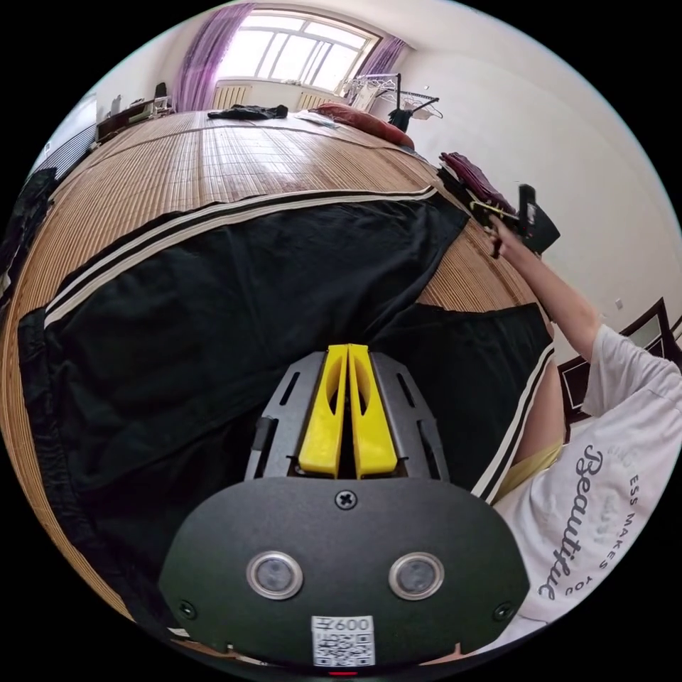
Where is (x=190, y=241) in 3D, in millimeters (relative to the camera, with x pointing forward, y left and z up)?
(225, 236, 160)

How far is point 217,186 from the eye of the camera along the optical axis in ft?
0.975

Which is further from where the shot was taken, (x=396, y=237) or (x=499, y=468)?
(x=396, y=237)

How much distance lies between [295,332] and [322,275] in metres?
0.112

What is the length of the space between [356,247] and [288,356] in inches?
10.09

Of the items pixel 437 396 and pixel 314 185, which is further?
pixel 314 185

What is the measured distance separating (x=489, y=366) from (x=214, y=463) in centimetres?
47.7

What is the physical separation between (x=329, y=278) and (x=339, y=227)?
0.152 m

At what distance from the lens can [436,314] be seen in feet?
1.069

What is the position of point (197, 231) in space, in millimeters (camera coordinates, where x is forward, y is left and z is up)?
(236, 236, 182)

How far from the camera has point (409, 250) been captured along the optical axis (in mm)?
434

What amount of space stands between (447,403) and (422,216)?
640 mm

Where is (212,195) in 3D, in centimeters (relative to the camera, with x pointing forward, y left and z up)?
(28.4, 26.9, 30.6)

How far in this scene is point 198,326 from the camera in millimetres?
193

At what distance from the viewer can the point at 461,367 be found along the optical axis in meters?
0.311

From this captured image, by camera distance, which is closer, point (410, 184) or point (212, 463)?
point (212, 463)

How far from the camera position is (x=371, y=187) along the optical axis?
0.541 m

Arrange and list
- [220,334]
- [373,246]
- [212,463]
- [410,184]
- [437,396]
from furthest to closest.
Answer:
[410,184] → [373,246] → [437,396] → [220,334] → [212,463]

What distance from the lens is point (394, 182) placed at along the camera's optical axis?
2.173ft

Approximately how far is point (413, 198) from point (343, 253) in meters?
0.591

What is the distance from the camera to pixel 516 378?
407 mm

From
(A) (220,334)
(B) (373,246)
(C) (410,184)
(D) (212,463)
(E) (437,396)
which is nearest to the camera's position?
(D) (212,463)

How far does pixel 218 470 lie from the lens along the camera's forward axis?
0.446 feet
